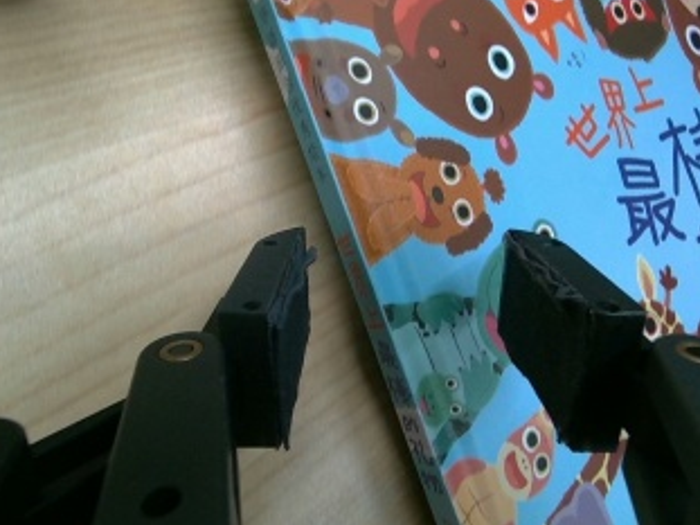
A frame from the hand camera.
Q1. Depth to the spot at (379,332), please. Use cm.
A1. 10.6 cm.

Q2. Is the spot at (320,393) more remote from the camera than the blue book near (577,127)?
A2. No.

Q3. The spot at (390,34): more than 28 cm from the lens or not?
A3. No.

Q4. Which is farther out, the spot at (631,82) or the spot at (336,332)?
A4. The spot at (631,82).

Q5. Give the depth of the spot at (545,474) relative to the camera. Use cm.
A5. 11.7 cm.

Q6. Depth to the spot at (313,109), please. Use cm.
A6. 10.5 cm.

